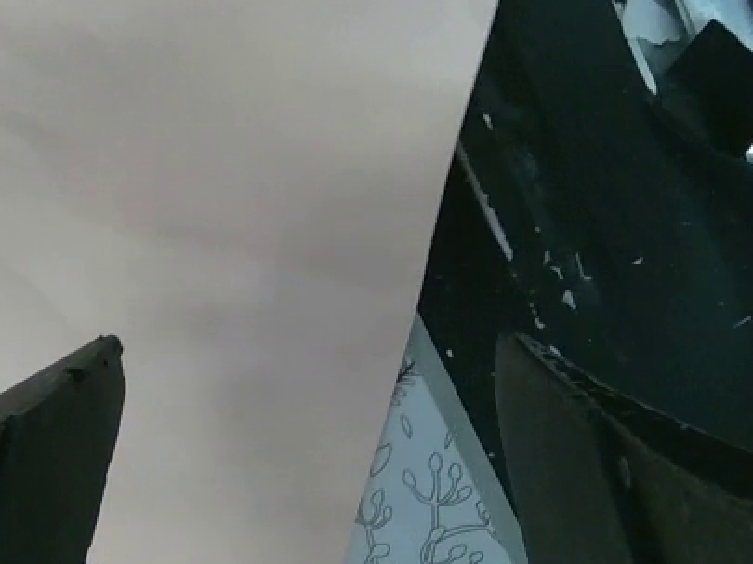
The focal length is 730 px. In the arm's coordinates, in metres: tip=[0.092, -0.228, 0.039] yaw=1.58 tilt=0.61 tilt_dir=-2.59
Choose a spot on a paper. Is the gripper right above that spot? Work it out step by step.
Paper: pixel (162, 71)
Spot straight below the gripper: (349, 300)
Gap right in the image ≈ -0.046 m
Gap up in the image ≈ 0.052 m
Image right, in the arm's axes = (cos(yaw), sin(yaw)) = (cos(1.58), sin(1.58)) = (-0.009, 1.000)
Image up, in the arm's axes = (-sin(yaw), cos(yaw)) = (-1.000, -0.009)
Move = gap right × image right + gap up × image up = -0.046 × (-0.009, 1.000) + 0.052 × (-1.000, -0.009) = (-0.052, -0.046) m
New position = tip + move = (0.092, -0.228) + (-0.052, -0.046) = (0.040, -0.274) m
Distance to move = √((-0.052)² + (-0.046)²) = 0.069 m
Lined up (within 0.02 m)? 0.069 ≥ 0.02, so no
